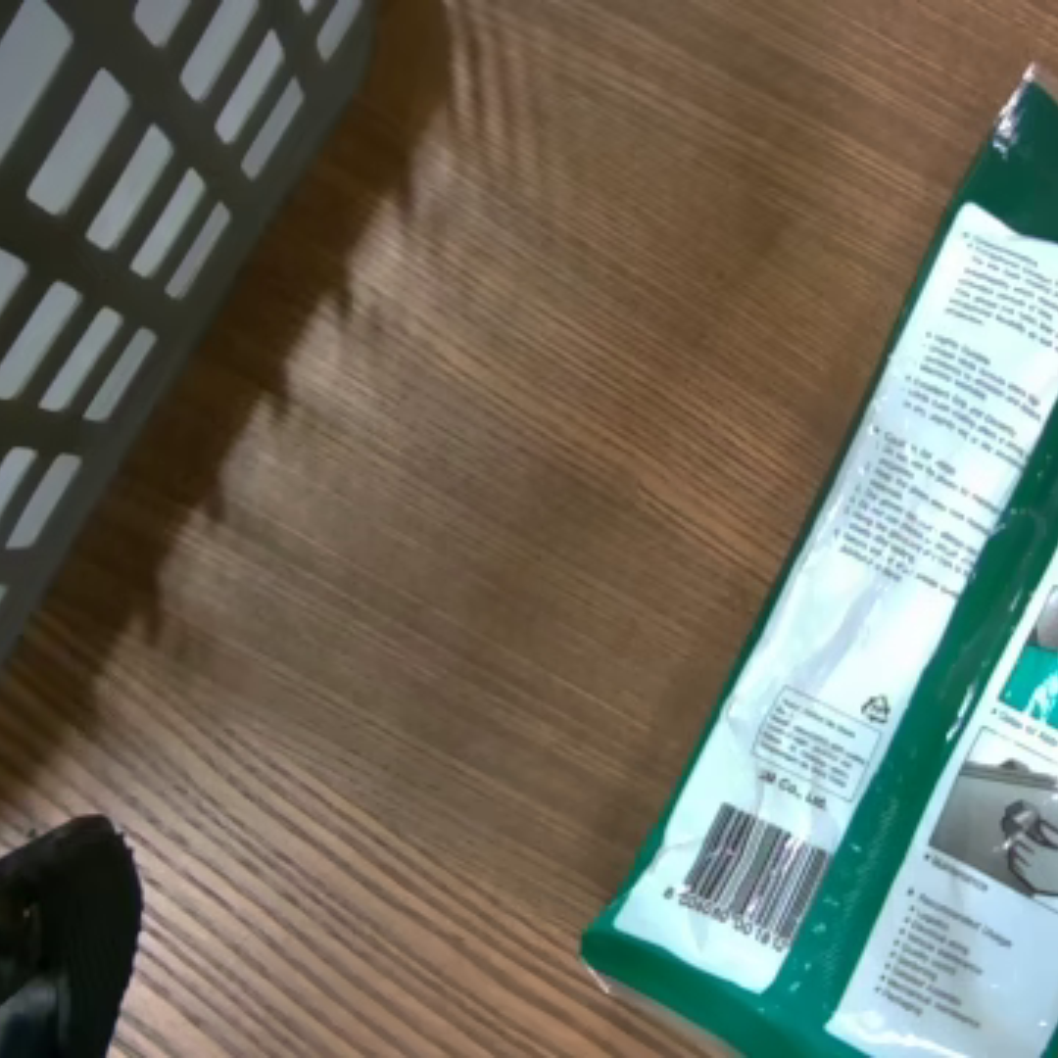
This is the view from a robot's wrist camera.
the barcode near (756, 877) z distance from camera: 26.8 cm
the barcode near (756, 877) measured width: 3.5 cm
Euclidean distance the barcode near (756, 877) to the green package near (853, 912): 3.0 cm
